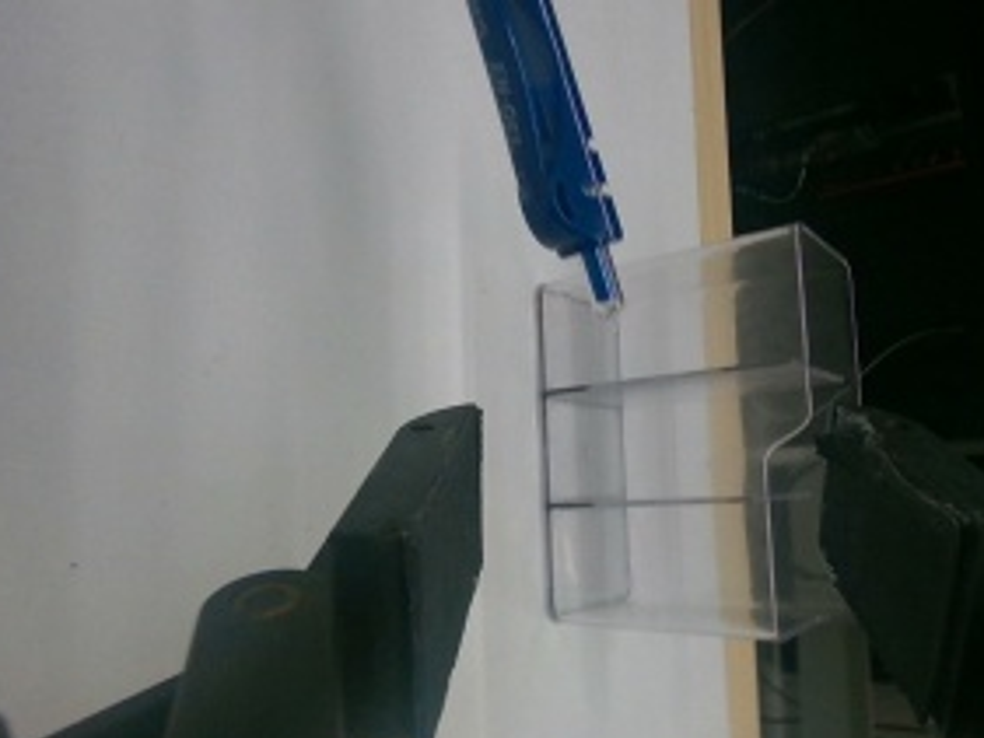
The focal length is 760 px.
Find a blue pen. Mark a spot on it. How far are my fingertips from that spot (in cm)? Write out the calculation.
Where the fingertips would meet: at (643, 463), depth ~ 11.2 cm
Blue pen: at (565, 201), depth ~ 12.2 cm
Forward = object depth - fingertip depth = 12.2 - 11.2 = 1.0 cm
Right of the fingertips ~ -1.2 cm
Down from the fingertips ~ -4.1 cm
Straight-line distance = sqrt(forward**2 + right**2 + down**2) = sqrt(1.0**2 + (-1.2)**2 + (-4.1)**2) = 4.4 cm
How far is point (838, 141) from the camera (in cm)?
187.7
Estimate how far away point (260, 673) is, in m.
0.06
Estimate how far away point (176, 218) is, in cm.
17.4
